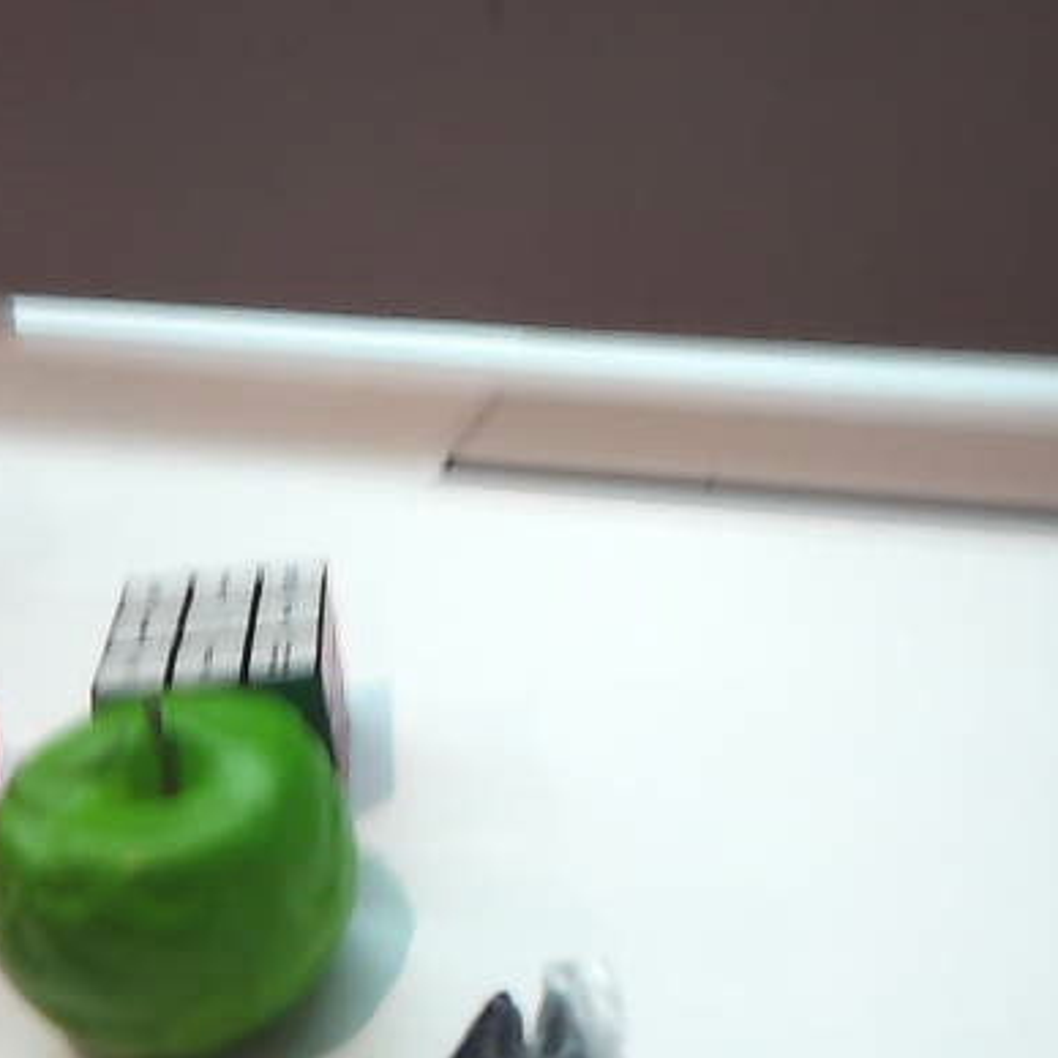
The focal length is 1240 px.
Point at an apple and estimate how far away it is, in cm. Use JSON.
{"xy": [164, 890], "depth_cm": 25.1}
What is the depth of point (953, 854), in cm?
34.1
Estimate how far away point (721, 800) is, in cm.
36.2
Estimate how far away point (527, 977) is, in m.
0.307
